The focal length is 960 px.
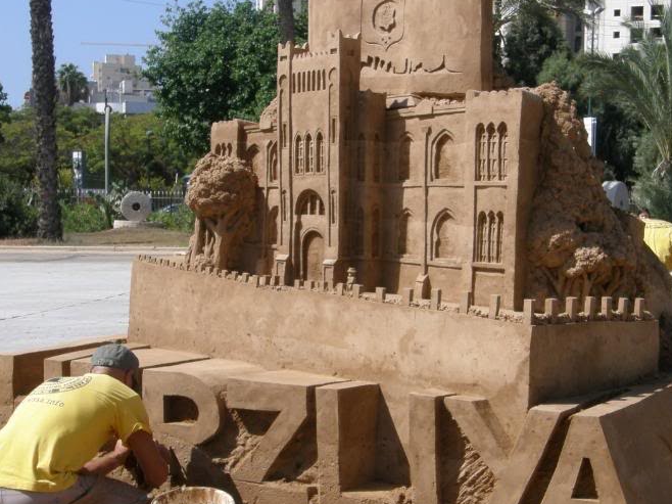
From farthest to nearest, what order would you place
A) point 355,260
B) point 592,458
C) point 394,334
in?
point 355,260 → point 394,334 → point 592,458

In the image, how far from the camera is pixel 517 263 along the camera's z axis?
6149 mm

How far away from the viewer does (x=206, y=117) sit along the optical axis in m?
30.9

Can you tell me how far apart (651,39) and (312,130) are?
20659 millimetres

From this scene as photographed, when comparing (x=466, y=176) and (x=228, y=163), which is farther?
(x=228, y=163)

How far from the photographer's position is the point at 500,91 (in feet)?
20.4

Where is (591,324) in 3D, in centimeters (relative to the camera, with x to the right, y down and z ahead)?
(149, 42, 551)

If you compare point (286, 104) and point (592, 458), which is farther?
point (286, 104)

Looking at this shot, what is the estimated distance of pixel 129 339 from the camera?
787 centimetres

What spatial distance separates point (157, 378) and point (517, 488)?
2579 mm

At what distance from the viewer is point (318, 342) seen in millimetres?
6282

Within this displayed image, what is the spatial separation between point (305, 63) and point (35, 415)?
327 cm

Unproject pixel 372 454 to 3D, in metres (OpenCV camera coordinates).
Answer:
(0.22, 1.23, 5.80)

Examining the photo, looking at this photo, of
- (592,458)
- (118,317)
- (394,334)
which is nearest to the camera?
(592,458)

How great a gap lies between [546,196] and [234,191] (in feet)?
8.36

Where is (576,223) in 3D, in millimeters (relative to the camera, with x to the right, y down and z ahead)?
(1574, -187, 6173)

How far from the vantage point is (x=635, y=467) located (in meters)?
4.93

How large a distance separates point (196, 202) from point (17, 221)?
2327cm

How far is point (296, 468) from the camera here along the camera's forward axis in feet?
19.2

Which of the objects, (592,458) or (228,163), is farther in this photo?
(228,163)

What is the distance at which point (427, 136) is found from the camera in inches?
268

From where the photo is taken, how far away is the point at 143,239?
90.3 feet

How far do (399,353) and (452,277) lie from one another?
1005 mm
